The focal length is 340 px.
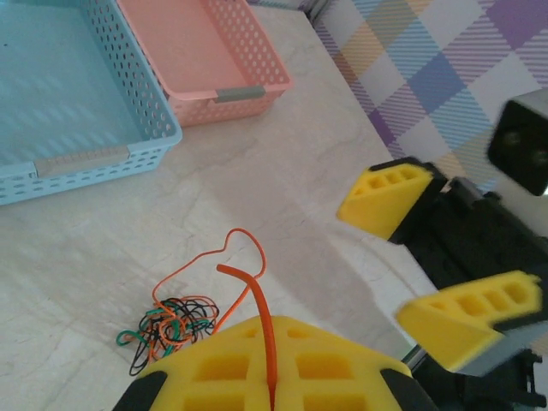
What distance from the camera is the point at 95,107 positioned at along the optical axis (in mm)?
418

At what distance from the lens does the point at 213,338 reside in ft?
0.251

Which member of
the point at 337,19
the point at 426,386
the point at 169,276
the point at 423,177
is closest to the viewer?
the point at 423,177

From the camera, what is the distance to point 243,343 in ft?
0.244

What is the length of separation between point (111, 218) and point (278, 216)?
0.732 feet

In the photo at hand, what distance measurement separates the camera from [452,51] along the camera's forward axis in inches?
25.09

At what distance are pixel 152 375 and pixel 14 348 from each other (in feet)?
1.033

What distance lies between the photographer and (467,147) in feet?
2.160

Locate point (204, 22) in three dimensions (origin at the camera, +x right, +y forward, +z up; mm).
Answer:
(-114, 585, 323)

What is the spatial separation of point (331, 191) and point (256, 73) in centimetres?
23.2

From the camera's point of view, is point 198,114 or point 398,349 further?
point 398,349

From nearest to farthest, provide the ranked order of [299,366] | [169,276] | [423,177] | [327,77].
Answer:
1. [299,366]
2. [423,177]
3. [169,276]
4. [327,77]

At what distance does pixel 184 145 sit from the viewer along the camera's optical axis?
46.3 cm

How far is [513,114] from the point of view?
17.1 centimetres

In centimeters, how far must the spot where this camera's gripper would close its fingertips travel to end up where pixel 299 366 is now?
2.5

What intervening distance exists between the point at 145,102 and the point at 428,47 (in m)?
0.572

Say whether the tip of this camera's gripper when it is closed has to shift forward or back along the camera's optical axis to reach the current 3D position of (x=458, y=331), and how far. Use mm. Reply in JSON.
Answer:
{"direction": "forward", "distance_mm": 50}

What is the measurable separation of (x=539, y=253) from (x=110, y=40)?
0.487 meters

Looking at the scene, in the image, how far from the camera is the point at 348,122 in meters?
0.682

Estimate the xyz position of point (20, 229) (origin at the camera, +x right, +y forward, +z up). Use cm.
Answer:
(-24.5, 32.7, -2.3)

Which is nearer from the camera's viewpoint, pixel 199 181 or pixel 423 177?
pixel 423 177

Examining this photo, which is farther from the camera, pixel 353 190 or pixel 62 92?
pixel 62 92

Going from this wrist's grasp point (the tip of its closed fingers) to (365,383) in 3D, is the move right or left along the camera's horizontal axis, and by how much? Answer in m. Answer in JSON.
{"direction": "right", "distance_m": 0.016}

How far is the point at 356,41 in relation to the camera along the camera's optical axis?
782 mm

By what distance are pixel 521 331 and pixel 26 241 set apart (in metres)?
0.391

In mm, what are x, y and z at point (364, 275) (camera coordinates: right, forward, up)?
(148, 524, -107)

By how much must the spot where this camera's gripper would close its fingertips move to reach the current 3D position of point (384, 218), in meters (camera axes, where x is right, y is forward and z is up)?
(0.078, 0.135, 0.027)
